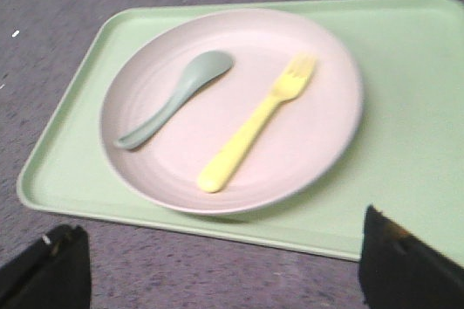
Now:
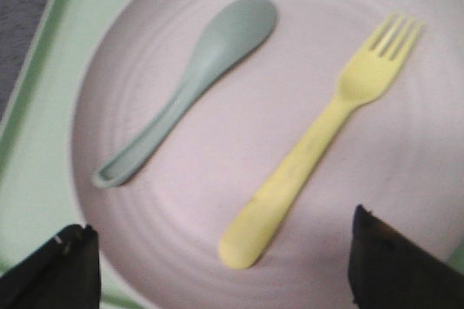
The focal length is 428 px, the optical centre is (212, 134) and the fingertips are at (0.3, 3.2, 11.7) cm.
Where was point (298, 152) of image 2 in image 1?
[247, 123]
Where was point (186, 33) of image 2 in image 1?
[175, 72]
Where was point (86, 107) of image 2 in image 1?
[110, 105]
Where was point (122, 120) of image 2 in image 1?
[133, 117]
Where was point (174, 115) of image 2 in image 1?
[168, 113]
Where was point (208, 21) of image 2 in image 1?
[189, 63]
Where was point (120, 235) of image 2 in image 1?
[132, 174]
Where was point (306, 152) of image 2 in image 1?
[253, 123]
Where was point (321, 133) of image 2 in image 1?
[261, 114]
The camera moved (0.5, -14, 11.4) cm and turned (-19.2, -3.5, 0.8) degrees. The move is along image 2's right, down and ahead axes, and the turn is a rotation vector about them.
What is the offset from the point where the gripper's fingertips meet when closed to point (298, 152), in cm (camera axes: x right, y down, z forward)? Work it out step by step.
Match in image 1: (247, 123)
Lens distortion: small
With the camera's turn undone = (247, 123) rotated by (19.2, 3.5, -0.8) degrees = (276, -29)
Shift in y = -29 - 152 = -181 px
Pixels from centre = -29 - 134 = -163 px
Depth = (focal length * move down - pixels from centre * move ahead) / shift = (428 * (-14) - (-163) * 11.4) / (-181) = (-5992 - (-1858.2)) / (-181) = -4133.8 / (-181) = 22.8 cm
Right of the camera = (x - centre x) * depth / focal length = (298 - 212) * 22.8 / 428 = 4.6 cm
Down from the camera = (y - centre y) * depth / focal length = (152 - 134) * 22.8 / 428 = 1.0 cm
Offset = (right, down, depth) - fingertips = (4.6, 1.0, 22.8) - (0.3, 3.2, 11.7) = (4.3, -2.2, 11.1) cm
If I closed now, would that point be between the fingertips? no
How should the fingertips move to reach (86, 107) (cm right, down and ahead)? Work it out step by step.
Match in image 1: (110, 105)
Lens distortion: small
With the camera's turn undone = (110, 105) rotated by (19.2, 3.5, -0.8) degrees = (129, -46)
Shift in y = -46 - 107 = -153 px
Pixels from centre = -46 - 134 = -180 px
Depth = (focal length * move down - pixels from centre * move ahead) / shift = (428 * (-14) - (-180) * 11.4) / (-153) = (-5992 - (-2052)) / (-153) = -3940 / (-153) = 25.8 cm
Right of the camera = (x - centre x) * depth / focal length = (86 - 212) * 25.8 / 428 = -7.6 cm
Down from the camera = (y - centre y) * depth / focal length = (107 - 134) * 25.8 / 428 = -1.6 cm
Offset = (right, down, depth) - fingertips = (-7.6, -1.6, 25.8) - (0.3, 3.2, 11.7) = (-7.9, -4.8, 14.1) cm
If I closed now, would that point be between the fingertips? no
